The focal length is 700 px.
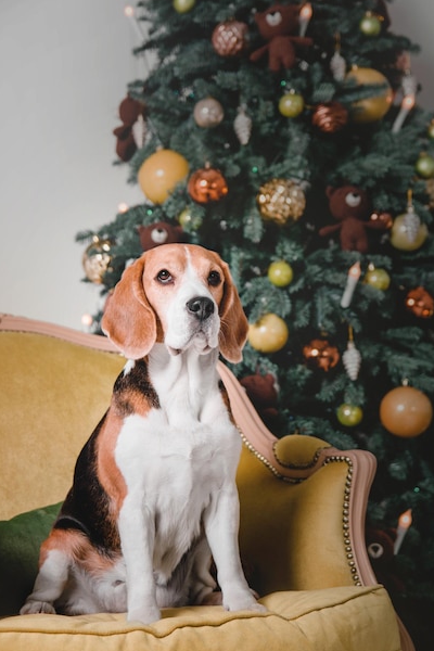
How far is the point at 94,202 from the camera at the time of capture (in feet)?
11.8

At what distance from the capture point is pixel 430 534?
10.6 feet

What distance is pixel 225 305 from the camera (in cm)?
185

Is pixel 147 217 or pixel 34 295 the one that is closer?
pixel 147 217

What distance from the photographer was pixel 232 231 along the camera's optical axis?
3.02 metres

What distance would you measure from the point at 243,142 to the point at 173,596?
5.96 feet

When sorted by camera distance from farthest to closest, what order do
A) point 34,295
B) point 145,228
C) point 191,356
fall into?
point 34,295
point 145,228
point 191,356

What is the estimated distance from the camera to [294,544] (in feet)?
6.45

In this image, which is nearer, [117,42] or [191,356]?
[191,356]

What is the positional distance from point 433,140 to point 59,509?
231cm

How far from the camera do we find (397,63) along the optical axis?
3302 mm

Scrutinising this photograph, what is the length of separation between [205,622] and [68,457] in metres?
1.10

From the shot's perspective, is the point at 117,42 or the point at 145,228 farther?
the point at 117,42

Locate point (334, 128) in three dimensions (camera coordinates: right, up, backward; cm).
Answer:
(49, 82, -290)

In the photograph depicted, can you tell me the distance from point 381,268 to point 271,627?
2004mm

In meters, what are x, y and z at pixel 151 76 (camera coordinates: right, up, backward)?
(-0.29, 1.08, -3.05)

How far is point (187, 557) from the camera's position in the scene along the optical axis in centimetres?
180

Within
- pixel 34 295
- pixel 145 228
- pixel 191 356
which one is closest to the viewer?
pixel 191 356

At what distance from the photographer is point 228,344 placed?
1.83m

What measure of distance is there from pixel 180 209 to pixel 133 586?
5.34ft

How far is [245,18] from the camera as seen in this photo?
9.96ft

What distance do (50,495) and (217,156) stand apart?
1.47 m

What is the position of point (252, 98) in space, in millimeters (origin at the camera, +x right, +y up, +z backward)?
(152, 982, -3028)
